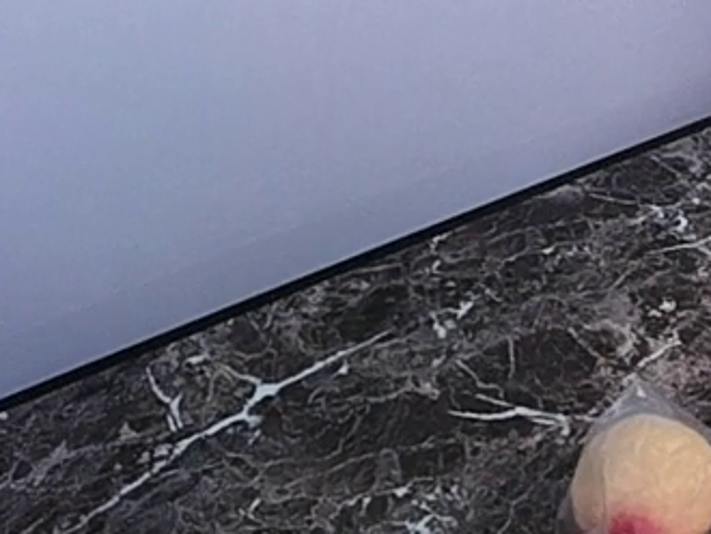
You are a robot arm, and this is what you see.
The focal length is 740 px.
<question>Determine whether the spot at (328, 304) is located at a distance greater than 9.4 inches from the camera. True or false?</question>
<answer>True.</answer>
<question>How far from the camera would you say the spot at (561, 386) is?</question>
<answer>About 19.3 inches.</answer>
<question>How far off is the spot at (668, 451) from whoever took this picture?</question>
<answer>About 12.2 inches.</answer>
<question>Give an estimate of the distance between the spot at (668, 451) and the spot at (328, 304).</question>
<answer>About 12.6 inches.</answer>
